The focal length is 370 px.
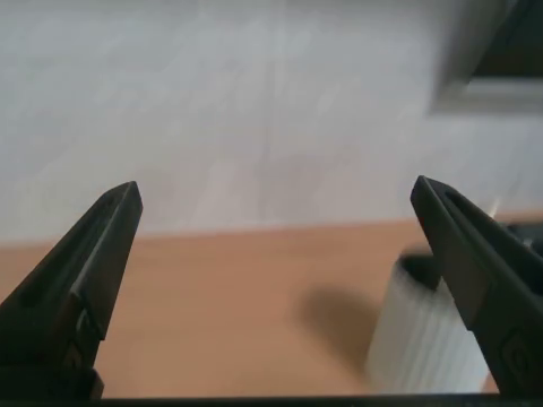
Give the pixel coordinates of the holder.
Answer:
(422,334)

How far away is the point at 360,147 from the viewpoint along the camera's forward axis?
37.09 inches

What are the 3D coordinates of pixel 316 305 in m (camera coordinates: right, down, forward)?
(0.082, 0.189, 0.678)

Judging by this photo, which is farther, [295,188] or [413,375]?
[295,188]

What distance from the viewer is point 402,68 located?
0.878m

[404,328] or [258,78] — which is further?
[258,78]

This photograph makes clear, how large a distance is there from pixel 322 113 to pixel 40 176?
0.645m

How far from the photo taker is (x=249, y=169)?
87.9 centimetres

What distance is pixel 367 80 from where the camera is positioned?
86.7 centimetres

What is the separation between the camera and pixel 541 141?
3.695 feet

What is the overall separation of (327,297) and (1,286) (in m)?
0.606

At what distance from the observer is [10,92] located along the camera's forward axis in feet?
2.195

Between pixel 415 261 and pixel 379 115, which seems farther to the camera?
pixel 379 115

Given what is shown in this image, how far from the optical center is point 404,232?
991 millimetres

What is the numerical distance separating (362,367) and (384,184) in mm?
577

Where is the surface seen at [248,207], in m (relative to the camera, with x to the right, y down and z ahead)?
(-0.059, 0.010, 0.928)

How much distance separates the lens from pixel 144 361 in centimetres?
52.4

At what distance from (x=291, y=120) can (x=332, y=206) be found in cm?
26.5
